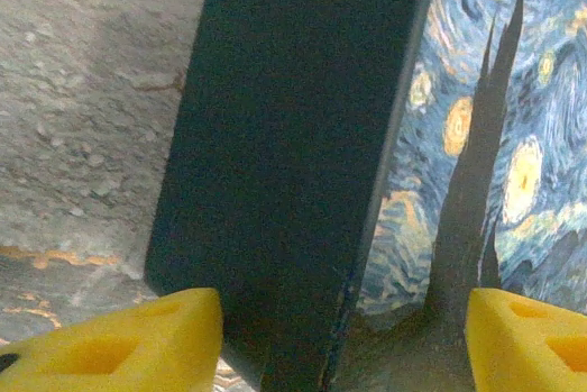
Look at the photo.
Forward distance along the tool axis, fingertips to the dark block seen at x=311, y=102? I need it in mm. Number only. 11
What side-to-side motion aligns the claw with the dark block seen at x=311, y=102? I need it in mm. left: 6
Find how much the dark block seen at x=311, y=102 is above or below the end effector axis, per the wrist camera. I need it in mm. up: 43
